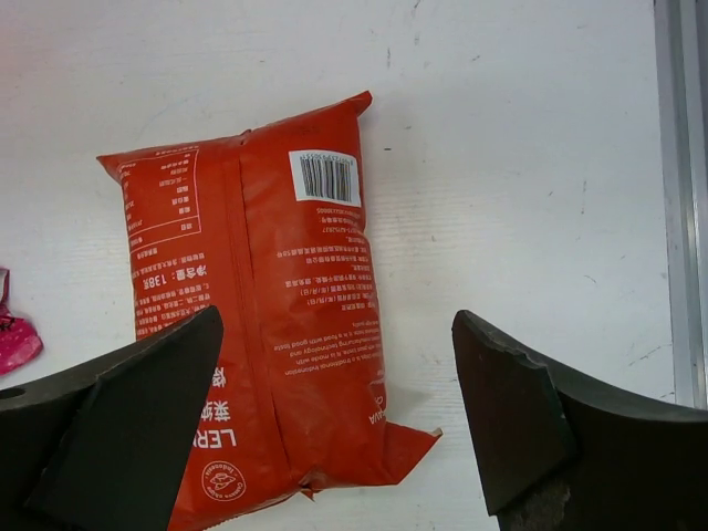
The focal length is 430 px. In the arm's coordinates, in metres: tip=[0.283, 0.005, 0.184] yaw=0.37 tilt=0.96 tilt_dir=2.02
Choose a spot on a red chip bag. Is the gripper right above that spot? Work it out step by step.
Red chip bag: pixel (247, 221)
Where the gripper would land: (362, 313)
Offset right in the picture ~ -0.062 m
Offset up in the picture ~ 0.049 m
Picture right, in the arm's axes = (cos(yaw), sin(yaw)) = (cos(0.37), sin(0.37)) = (0.932, 0.362)
Picture up, in the arm's axes = (-sin(yaw), cos(yaw)) = (-0.362, 0.932)
Move = offset right * picture right + offset up * picture up = -0.062 * (0.932, 0.362) + 0.049 * (-0.362, 0.932) = (-0.076, 0.023) m
Goal = tip + move = (0.283, 0.005) + (-0.076, 0.023) = (0.207, 0.028) m
Distance to move = sqrt((-0.076)**2 + 0.023**2) = 0.079 m
Lined up (within 0.02 m)? 0.079 >= 0.02, so no
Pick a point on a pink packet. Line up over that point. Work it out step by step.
Pink packet: pixel (20, 343)
Where the gripper would land: (362, 313)
Offset right in the picture ~ -0.276 m
Offset up in the picture ~ -0.030 m
Picture right, in the arm's axes = (cos(yaw), sin(yaw)) = (cos(0.37), sin(0.37)) = (0.932, 0.362)
Picture up, in the arm's axes = (-sin(yaw), cos(yaw)) = (-0.362, 0.932)
Move = offset right * picture right + offset up * picture up = -0.276 * (0.932, 0.362) + (-0.030) * (-0.362, 0.932) = (-0.246, -0.128) m
Goal = tip + move = (0.283, 0.005) + (-0.246, -0.128) = (0.037, -0.123) m
Distance to move = sqrt((-0.246)**2 + (-0.128)**2) = 0.277 m
Already lined up (within 0.02 m)? 0.277 >= 0.02, so no
